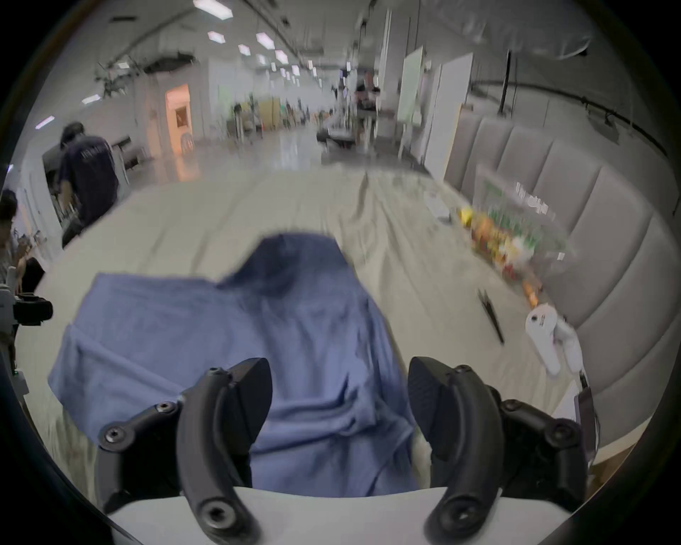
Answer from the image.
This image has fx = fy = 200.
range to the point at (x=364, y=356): 22.9 cm
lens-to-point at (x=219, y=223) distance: 42.3 cm
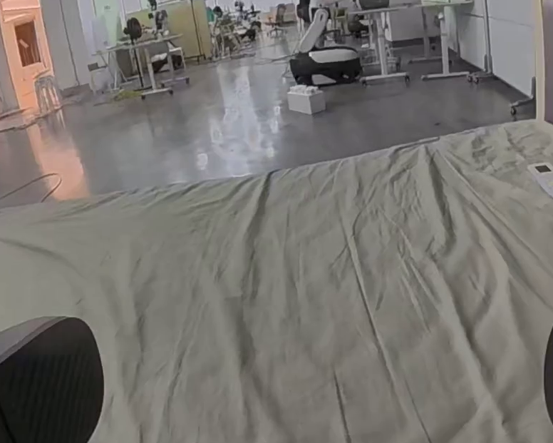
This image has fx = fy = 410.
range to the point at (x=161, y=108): 448.4 cm
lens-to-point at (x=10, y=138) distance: 472.9 cm
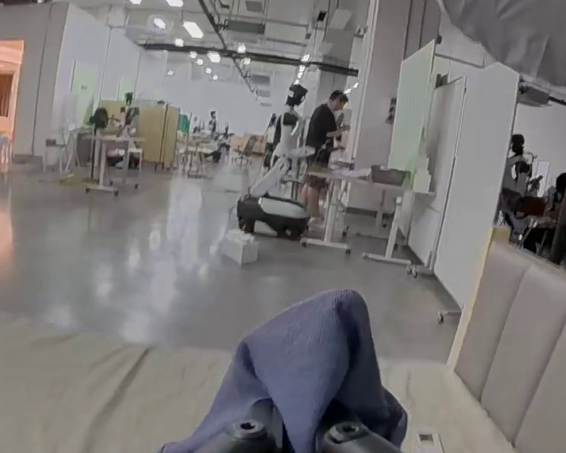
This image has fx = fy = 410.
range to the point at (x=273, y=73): 671.7 cm
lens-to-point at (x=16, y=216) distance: 350.5 cm
